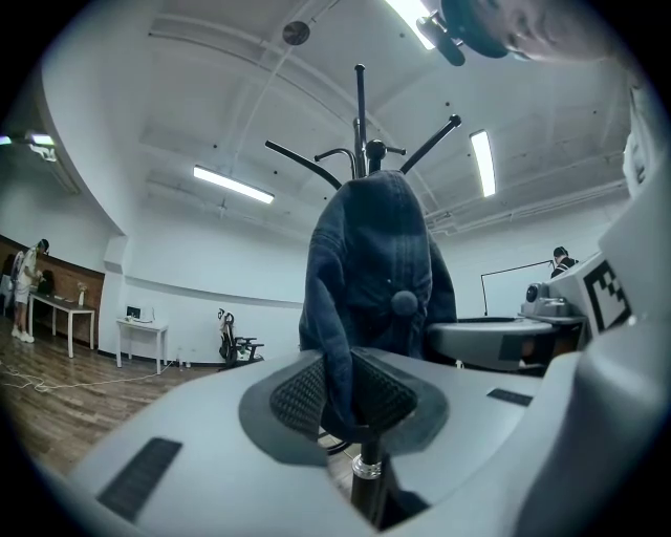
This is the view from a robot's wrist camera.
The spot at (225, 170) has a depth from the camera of 2.07 m.
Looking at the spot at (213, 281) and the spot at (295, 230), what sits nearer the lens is the spot at (213, 281).
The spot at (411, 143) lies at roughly 1.78 m from the camera.
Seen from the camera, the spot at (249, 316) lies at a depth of 2.84 m.
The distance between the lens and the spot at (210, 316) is 2.37 m.
